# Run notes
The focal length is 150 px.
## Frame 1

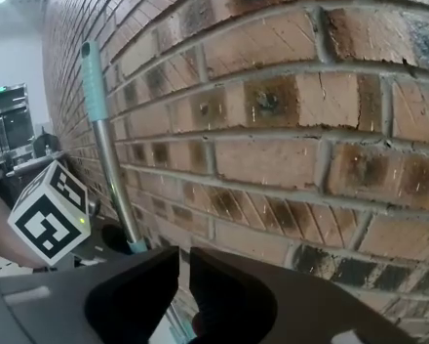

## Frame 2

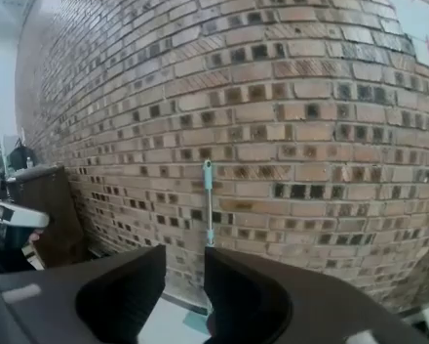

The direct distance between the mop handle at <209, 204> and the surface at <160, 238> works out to 37.5 cm.
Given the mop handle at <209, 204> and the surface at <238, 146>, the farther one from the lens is the mop handle at <209, 204>.
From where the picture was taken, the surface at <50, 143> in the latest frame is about 90.0 cm away.
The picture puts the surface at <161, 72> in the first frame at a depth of 18.1 cm.
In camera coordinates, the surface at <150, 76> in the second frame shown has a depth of 48.1 cm.
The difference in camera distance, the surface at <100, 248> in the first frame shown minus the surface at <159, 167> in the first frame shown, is -12.9 cm.
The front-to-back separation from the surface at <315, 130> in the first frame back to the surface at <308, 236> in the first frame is 3.2 cm.
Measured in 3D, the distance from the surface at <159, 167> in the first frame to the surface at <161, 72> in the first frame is 15.9 cm.
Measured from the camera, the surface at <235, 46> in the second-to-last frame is 12.6 cm away.
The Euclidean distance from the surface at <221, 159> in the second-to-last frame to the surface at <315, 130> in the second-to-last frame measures 10.5 cm.
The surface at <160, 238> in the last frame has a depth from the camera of 69.2 cm.
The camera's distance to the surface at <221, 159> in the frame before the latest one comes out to 18.3 cm.
